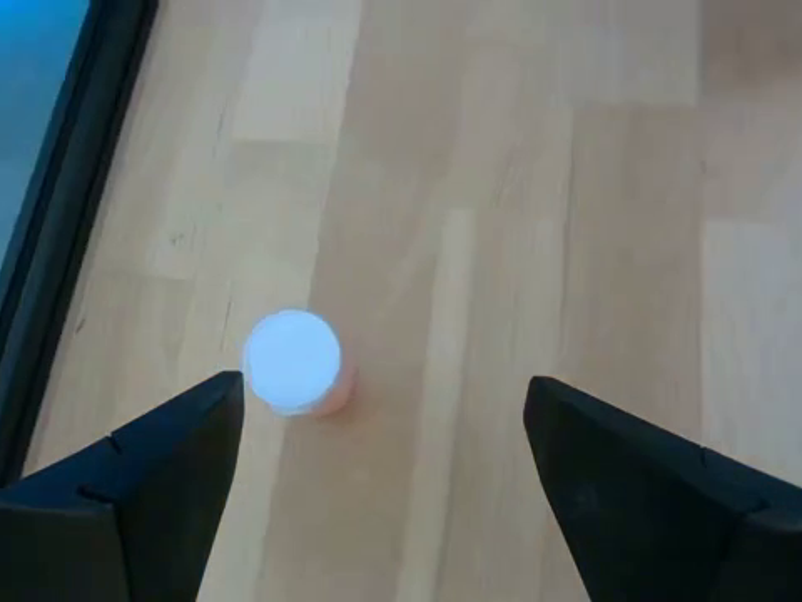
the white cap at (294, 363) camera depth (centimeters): 14.0
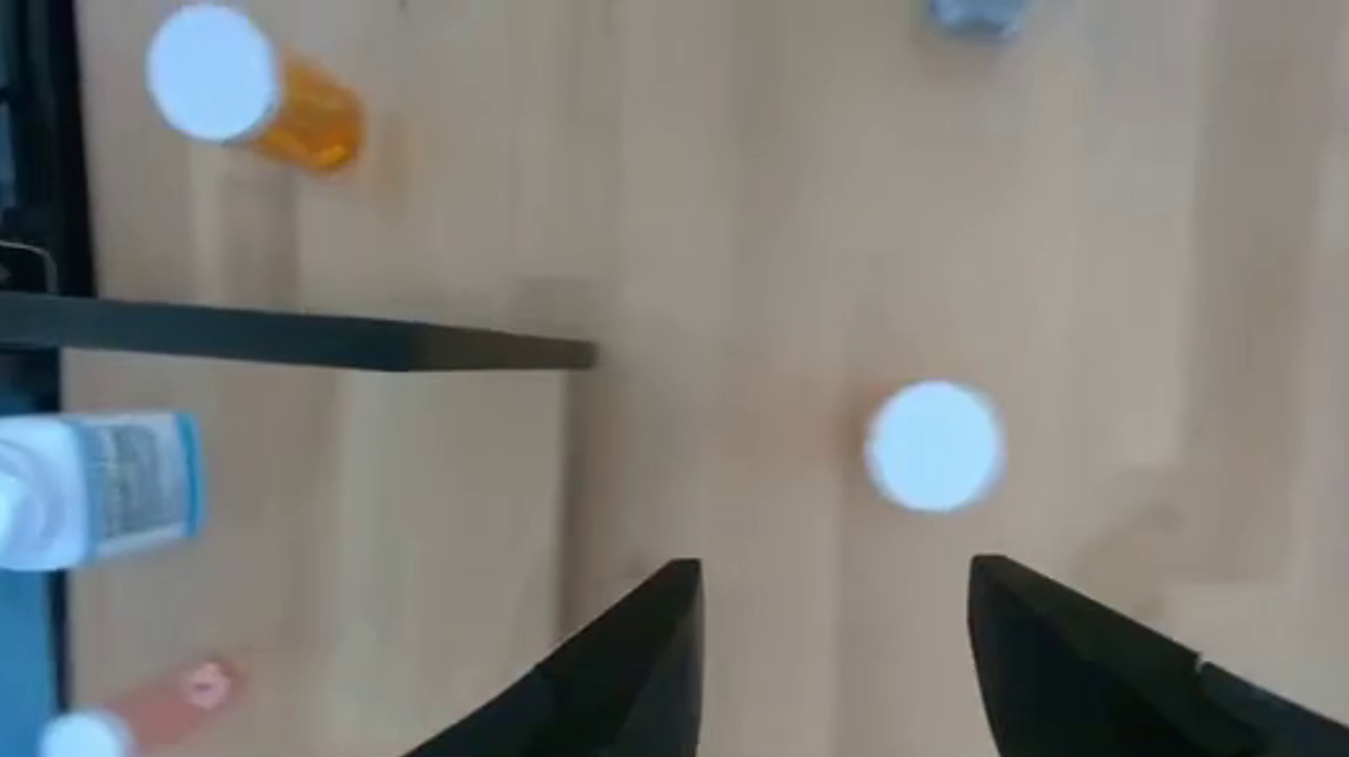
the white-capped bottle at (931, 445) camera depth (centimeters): 28.7
